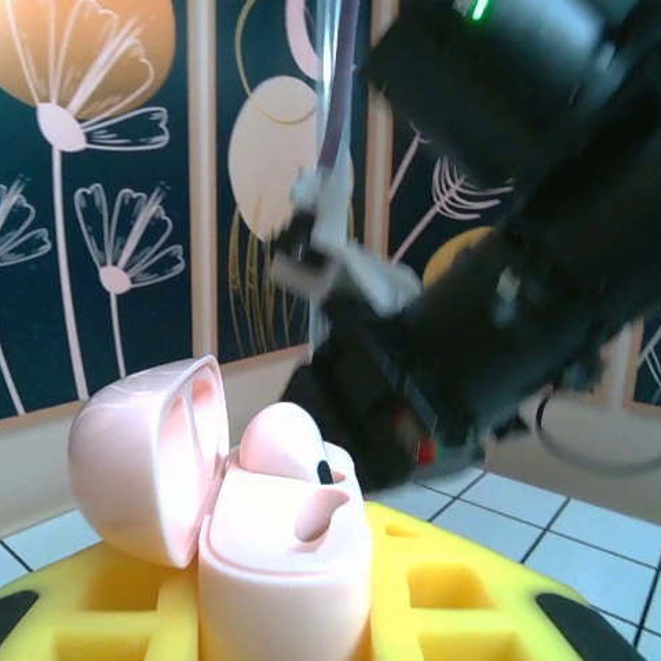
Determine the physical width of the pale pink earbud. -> 0.012 metres
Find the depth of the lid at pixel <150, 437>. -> 0.061 metres
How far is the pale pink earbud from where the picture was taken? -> 0.077 metres
